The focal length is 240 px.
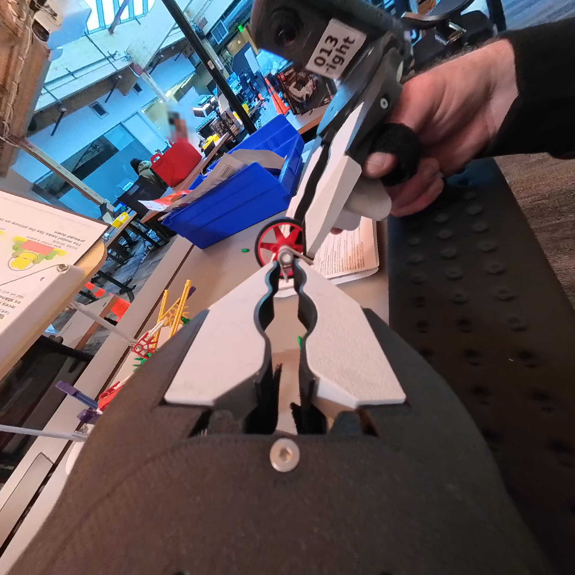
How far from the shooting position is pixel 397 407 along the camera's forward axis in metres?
0.062

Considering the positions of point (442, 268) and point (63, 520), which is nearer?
point (63, 520)

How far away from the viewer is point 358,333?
0.084m

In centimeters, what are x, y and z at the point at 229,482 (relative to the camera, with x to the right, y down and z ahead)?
(-1.1, 3.7, 4.5)

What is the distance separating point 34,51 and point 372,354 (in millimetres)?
6124

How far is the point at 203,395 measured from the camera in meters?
0.064

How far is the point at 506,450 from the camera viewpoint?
114 mm

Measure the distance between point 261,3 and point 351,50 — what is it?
2.73 inches

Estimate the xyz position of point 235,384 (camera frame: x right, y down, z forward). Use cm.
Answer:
(-1.4, 2.7, 6.7)

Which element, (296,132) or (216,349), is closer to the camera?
(216,349)

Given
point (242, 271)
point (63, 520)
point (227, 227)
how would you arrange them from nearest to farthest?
point (63, 520) → point (242, 271) → point (227, 227)

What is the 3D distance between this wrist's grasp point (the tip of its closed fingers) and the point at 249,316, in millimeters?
68

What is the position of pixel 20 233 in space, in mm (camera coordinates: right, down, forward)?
(-359, -73, 324)

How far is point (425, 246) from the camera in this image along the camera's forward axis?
20.8cm

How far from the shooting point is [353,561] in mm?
37

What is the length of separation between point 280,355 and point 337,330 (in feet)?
0.592

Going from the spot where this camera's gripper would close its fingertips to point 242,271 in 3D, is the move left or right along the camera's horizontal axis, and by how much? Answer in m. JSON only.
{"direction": "left", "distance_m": 0.078}

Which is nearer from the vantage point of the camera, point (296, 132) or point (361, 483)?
point (361, 483)

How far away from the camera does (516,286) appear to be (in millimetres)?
154

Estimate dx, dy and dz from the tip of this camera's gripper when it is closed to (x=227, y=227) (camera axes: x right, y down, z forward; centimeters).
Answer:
(-12.7, -11.3, 36.2)

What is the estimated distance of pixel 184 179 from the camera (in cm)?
245.4

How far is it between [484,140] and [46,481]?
69.9 centimetres

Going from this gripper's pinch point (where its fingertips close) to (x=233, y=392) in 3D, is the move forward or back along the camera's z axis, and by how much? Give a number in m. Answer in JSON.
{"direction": "back", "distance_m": 0.086}

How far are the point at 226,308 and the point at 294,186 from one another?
1.374 ft

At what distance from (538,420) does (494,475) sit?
0.341 ft

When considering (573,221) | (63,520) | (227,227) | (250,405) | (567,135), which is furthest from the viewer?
(573,221)

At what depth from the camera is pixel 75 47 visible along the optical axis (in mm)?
4794
